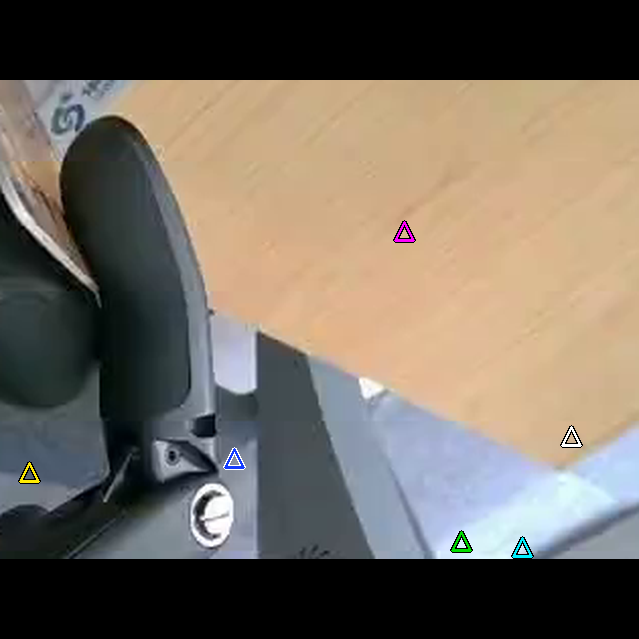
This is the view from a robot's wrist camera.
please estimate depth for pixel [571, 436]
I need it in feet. 1.8
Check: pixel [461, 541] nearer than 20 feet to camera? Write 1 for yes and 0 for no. 1
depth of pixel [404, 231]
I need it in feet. 1.1
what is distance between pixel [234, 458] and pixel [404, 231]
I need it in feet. 5.6
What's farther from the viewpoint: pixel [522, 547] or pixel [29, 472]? pixel [522, 547]
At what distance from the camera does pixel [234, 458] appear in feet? 6.5
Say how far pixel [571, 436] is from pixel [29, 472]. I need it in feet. 4.8
